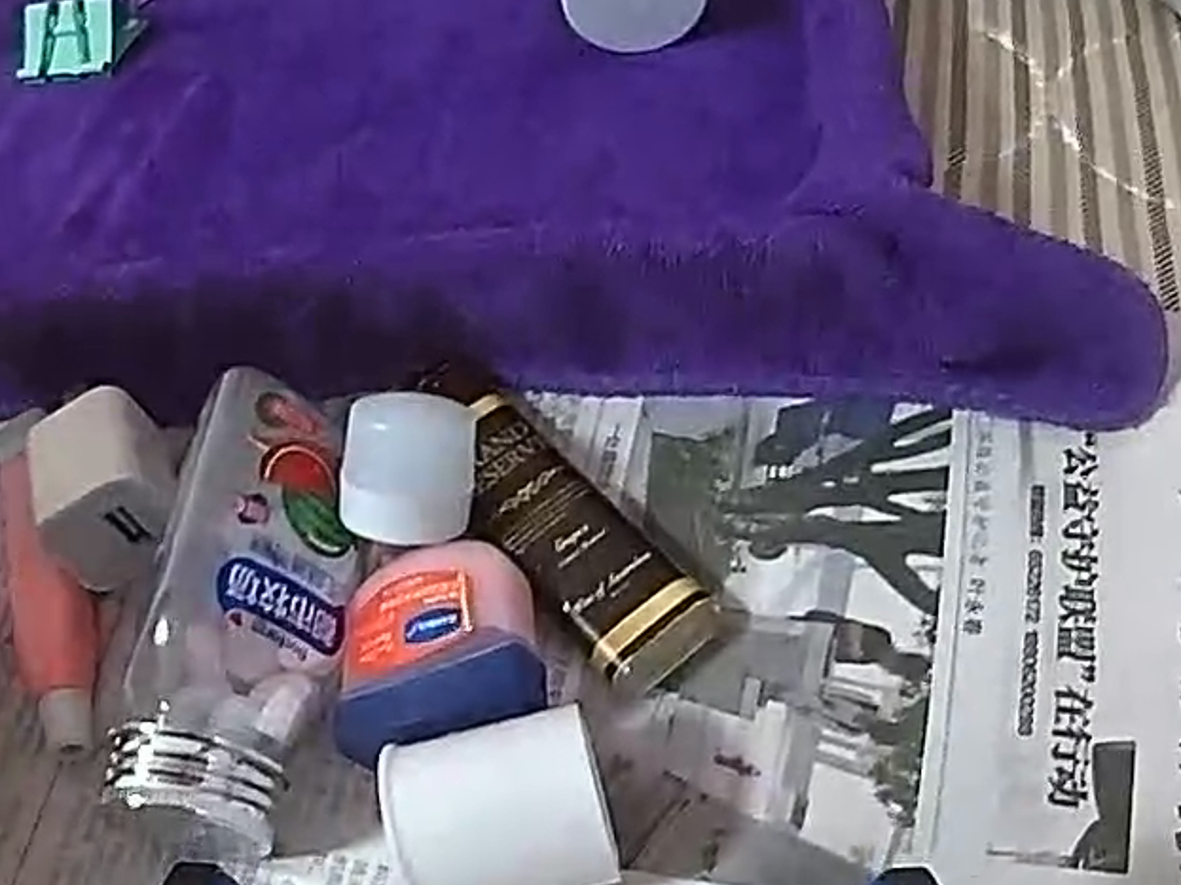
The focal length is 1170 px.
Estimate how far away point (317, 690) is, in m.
0.195
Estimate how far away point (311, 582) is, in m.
0.198
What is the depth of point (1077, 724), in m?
0.178
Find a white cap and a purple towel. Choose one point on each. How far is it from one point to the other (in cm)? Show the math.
White cap: at (501, 817), depth ≈ 16.6 cm
Purple towel: at (363, 158), depth ≈ 27.5 cm
Offset across the image ≈ 14.6 cm
Depth offset = 27.5 - 16.6 = 10.9 cm
Distance = √(offset across the image² + depth offset²) = √(14.6² + 10.9²) = 18.2 cm
